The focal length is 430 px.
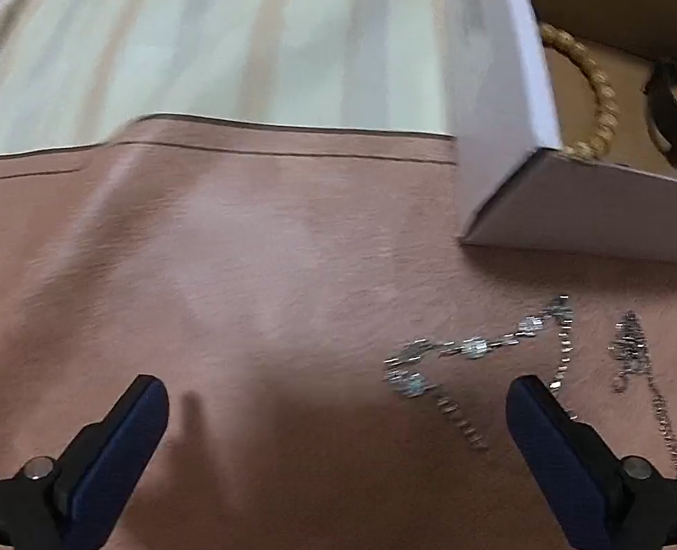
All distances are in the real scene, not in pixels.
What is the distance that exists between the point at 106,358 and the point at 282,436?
0.067 m

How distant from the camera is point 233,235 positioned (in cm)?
14.1

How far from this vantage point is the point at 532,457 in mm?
92

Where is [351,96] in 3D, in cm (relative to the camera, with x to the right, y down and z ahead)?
(0.5, -6.9, 15.3)

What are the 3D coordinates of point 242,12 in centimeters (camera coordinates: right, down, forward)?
(-4.3, -11.8, 16.2)

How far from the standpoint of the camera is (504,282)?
0.140m

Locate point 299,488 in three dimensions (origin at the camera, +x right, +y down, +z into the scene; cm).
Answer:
(-1.3, 7.0, 12.6)

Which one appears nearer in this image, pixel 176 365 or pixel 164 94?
pixel 176 365

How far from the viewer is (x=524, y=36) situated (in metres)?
0.081

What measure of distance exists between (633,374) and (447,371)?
0.079 m

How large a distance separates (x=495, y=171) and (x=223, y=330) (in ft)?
0.315

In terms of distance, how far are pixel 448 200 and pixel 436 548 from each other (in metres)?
0.124

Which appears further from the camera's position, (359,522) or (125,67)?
(125,67)

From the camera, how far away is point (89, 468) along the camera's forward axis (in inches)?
2.67

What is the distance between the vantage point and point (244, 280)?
138 millimetres

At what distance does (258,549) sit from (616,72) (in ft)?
0.839

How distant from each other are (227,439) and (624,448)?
147mm

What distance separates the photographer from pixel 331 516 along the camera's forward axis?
0.124 meters

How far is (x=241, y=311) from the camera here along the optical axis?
0.136 metres

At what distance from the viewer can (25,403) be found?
0.125m
